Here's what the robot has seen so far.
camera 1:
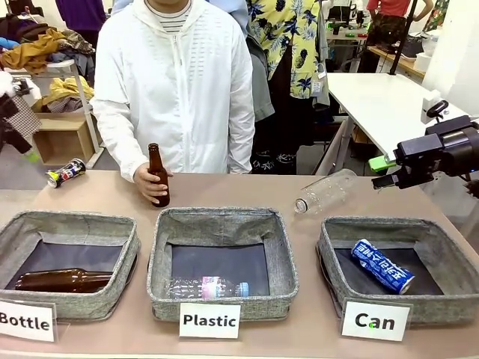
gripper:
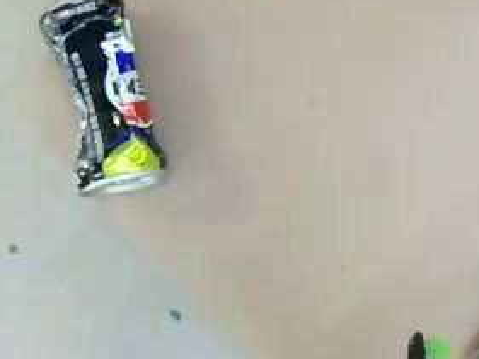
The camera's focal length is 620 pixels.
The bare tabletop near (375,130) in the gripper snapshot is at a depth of 34 centimetres.
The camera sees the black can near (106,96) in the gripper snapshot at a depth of 33 centimetres.
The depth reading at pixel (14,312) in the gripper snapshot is 135 centimetres.
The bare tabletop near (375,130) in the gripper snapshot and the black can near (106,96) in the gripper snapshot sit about 15 centimetres from each other.
